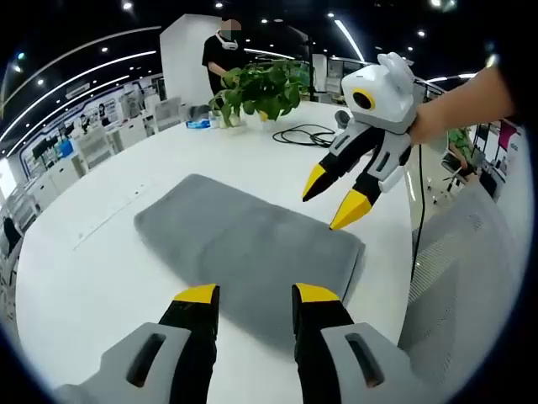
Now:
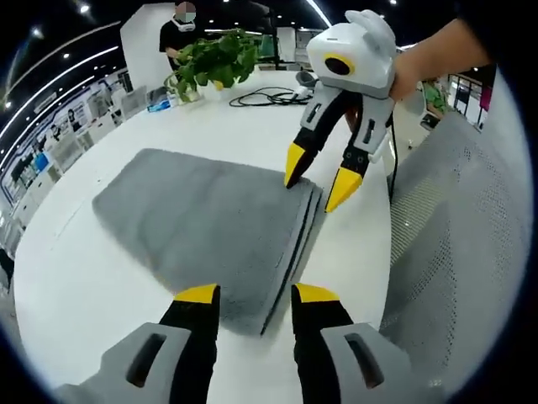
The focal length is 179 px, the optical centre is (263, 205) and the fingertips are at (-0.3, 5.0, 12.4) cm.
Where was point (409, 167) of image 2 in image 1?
[433, 227]
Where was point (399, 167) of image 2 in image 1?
[425, 225]
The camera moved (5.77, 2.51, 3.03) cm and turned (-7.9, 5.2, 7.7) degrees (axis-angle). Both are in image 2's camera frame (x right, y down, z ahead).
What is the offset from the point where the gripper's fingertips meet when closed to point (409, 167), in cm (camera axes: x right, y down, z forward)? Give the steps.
In image 1: (433, 227)
Lens distortion: too large to triangulate
Depth ≈ 19.5 cm
Right of the camera ≈ 21.9 cm
Down from the camera ≈ -5.7 cm
From the fingertips = (right, down, depth) - fingertips = (21.9, -5.7, 19.5) - (-0.3, 5.0, 12.4) = (22.2, -10.7, 7.1) cm
Is that point where the fingertips would close? no
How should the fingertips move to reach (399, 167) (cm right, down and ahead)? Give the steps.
In image 1: (425, 225)
Lens distortion: too large to triangulate
Depth ≈ 21.8 cm
Right of the camera ≈ 21.7 cm
Down from the camera ≈ -6.0 cm
From the fingertips = (right, down, depth) - fingertips = (21.7, -6.0, 21.8) - (-0.3, 5.0, 12.4) = (22.0, -11.0, 9.4) cm
Is that point where the fingertips would close? no
